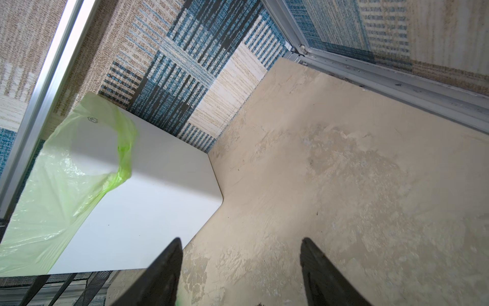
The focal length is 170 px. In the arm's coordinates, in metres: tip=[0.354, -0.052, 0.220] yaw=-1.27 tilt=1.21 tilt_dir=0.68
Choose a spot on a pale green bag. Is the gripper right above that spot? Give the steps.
Pale green bag: at (62, 193)
Going straight down, the gripper lands at: (352, 262)
Offset right in the image ≈ -0.278 m
Offset up in the image ≈ 0.081 m
Image right, in the arm's axes = (cos(yaw), sin(yaw)) = (cos(-1.27), sin(-1.27)) = (0.296, -0.955)
Image up, in the arm's axes = (-sin(yaw), cos(yaw)) = (0.955, 0.296)
Move = offset right · image right + offset up · image up = -0.278 · (0.296, -0.955) + 0.081 · (0.955, 0.296) = (-0.005, 0.289) m
Target = tip + move = (0.354, -0.052) + (-0.005, 0.289) = (0.349, 0.237) m
Distance to move = √((-0.005)² + 0.289²) = 0.289 m
Lined up (within 0.02 m)? 0.289 ≥ 0.02, so no
